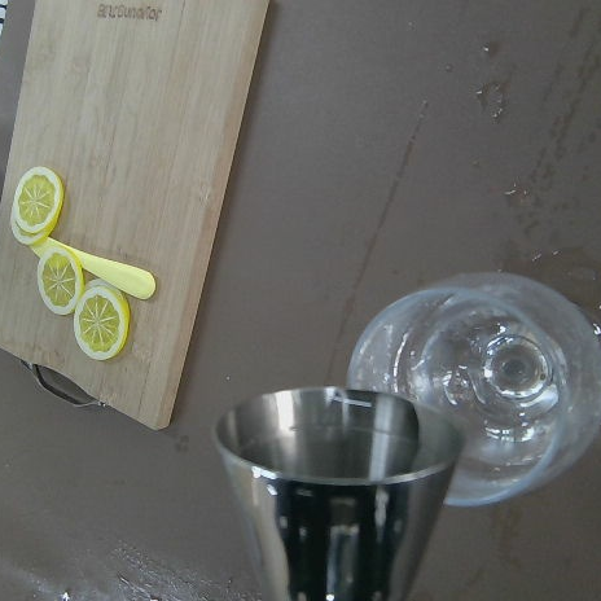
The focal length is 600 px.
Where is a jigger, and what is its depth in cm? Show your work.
Pixel: (312, 523)
Edges: (238, 504), (441, 504)
Size in pixels = 441 - 238 = 203 px
Real size ≈ 5.1 cm
Distance from the camera = focal length * real size / size in pixels = 600 * 5.1 / 203 = 15.1 cm
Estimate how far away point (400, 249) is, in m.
0.381
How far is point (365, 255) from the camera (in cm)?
39.3
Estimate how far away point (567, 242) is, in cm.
33.2
